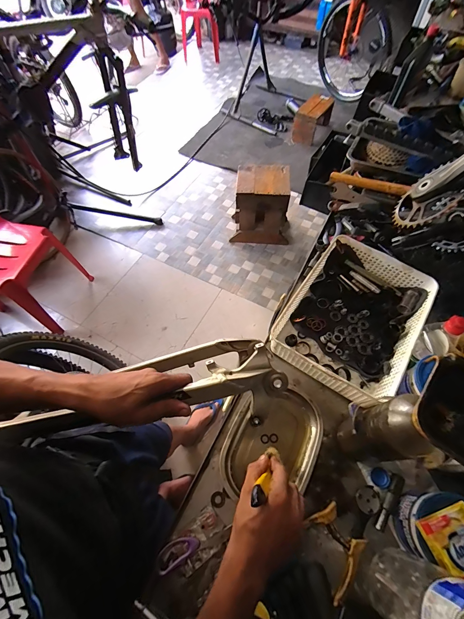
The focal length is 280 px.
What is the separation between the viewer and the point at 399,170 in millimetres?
792

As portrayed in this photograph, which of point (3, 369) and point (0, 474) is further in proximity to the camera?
point (3, 369)

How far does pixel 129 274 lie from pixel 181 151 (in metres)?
1.33

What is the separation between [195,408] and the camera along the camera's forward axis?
4.458ft

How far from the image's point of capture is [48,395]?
335mm

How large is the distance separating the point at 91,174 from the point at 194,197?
3.258ft

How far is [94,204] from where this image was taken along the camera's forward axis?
2107 mm

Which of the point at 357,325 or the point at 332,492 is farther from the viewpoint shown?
the point at 357,325

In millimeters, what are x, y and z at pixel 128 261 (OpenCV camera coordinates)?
(-674, -313, 1840)

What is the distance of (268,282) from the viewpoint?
5.696 feet

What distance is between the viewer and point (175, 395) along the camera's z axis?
0.38 meters

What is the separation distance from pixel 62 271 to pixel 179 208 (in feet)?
2.95

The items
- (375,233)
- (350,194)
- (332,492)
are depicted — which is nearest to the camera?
(332,492)

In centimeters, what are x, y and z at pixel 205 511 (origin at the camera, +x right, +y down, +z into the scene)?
(-4.6, 34.5, 48.2)

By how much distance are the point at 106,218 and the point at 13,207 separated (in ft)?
1.69

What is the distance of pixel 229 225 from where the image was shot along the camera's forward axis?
1.97 metres

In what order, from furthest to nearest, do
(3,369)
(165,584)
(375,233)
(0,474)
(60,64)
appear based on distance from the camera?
1. (60,64)
2. (375,233)
3. (165,584)
4. (3,369)
5. (0,474)

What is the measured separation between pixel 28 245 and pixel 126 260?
577 mm

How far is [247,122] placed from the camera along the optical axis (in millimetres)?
2469

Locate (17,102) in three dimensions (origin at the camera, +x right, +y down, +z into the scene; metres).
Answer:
(-0.957, -0.922, 1.257)

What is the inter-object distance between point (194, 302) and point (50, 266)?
978 mm

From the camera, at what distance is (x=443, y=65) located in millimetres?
1208

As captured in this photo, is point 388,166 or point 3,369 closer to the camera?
point 3,369
